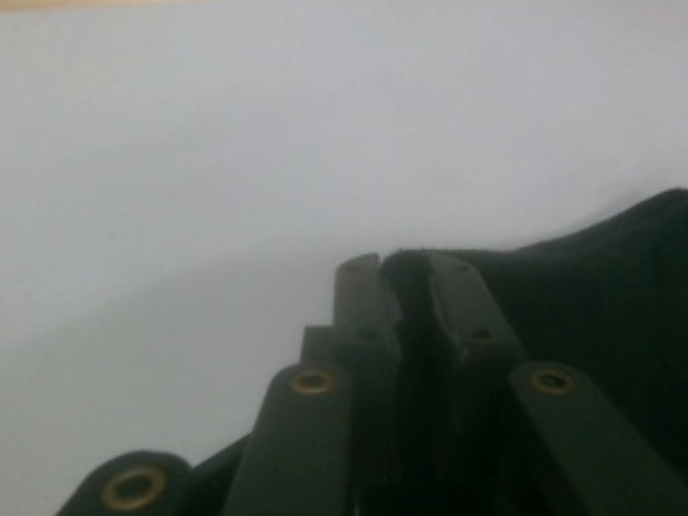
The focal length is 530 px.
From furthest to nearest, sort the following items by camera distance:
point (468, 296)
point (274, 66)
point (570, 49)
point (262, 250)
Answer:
point (570, 49) > point (274, 66) > point (262, 250) > point (468, 296)

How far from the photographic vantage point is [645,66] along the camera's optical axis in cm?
26.3

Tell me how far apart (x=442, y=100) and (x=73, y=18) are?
0.143m

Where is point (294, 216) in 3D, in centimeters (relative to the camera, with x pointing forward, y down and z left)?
(16.9, -1.3, 1.6)

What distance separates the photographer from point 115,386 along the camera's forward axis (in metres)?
0.131

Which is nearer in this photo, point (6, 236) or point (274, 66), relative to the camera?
point (6, 236)

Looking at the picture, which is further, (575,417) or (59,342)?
(59,342)

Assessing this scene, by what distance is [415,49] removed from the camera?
0.228 metres

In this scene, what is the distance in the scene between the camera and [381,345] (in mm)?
79

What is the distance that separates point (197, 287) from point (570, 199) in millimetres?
142

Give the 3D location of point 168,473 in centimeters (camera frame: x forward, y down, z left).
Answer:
(5.9, 2.4, 2.0)

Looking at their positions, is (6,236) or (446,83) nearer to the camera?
(6,236)

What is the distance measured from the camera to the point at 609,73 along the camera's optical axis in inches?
9.94

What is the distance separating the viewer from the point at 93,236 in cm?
15.1

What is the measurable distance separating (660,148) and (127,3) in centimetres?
23.1

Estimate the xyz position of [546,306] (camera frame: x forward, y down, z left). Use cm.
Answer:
(16.2, 1.5, -6.3)

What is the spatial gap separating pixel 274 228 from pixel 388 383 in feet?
0.311

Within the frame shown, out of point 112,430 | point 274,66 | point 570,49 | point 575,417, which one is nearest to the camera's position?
point 575,417

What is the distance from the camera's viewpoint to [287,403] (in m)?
0.068

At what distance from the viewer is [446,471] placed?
0.082 meters

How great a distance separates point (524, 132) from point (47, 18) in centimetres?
18.6

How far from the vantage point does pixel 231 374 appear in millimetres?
139

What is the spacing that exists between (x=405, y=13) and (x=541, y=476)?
0.228m
